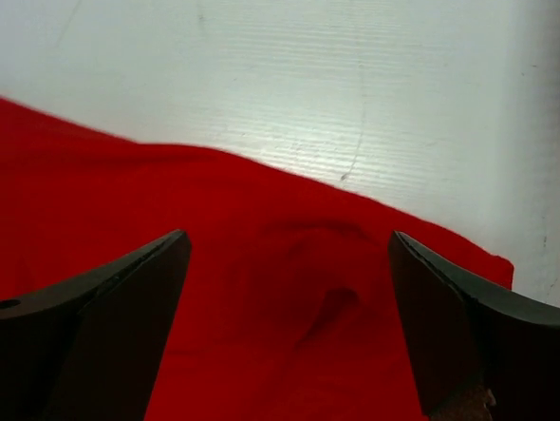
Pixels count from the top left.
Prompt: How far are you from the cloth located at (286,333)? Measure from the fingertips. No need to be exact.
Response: 15 centimeters

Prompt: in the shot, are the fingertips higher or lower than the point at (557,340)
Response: higher

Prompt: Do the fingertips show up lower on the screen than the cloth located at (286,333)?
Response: no

